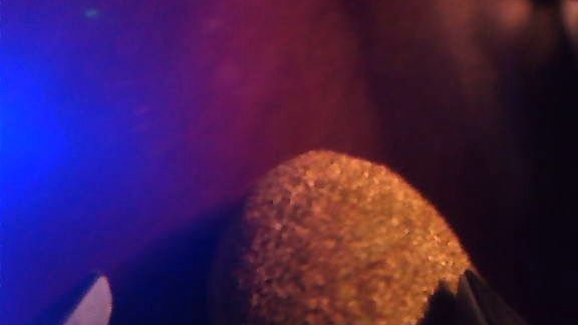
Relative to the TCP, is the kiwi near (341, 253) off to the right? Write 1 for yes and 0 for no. 1
